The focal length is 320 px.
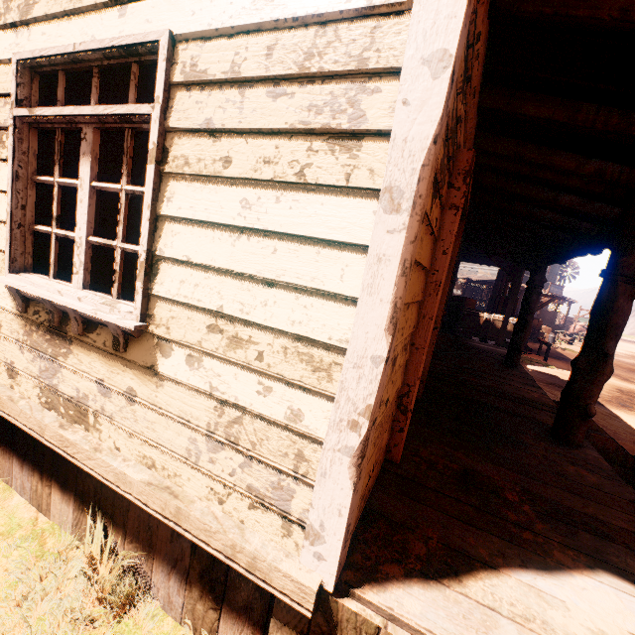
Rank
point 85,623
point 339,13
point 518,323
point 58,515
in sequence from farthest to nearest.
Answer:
point 518,323 → point 58,515 → point 85,623 → point 339,13

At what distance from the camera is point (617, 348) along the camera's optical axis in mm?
29703

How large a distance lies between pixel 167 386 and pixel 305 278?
104 centimetres

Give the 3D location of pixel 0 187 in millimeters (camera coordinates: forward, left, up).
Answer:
(2287, 2284, 940)

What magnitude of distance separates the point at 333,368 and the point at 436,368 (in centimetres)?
479

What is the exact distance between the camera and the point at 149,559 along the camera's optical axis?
211cm

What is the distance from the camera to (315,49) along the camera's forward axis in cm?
129

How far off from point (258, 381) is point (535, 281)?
288 inches

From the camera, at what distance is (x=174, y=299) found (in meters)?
1.69

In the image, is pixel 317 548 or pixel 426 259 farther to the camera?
pixel 426 259

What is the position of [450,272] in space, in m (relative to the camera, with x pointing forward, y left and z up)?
(3.71, -1.56, 0.53)

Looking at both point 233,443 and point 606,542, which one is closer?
point 233,443

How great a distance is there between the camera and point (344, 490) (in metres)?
1.35

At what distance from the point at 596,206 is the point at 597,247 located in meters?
0.99

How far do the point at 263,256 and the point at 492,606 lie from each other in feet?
6.38

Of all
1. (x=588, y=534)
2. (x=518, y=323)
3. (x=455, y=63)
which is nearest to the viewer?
(x=455, y=63)

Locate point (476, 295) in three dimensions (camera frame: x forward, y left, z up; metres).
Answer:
(29.84, -14.97, 2.10)

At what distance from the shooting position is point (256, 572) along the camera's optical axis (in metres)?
1.48

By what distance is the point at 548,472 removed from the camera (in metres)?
2.79

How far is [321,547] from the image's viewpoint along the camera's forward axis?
1.41 meters

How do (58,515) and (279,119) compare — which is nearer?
(279,119)

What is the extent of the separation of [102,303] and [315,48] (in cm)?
175

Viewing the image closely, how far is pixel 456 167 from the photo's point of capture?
2.14 m
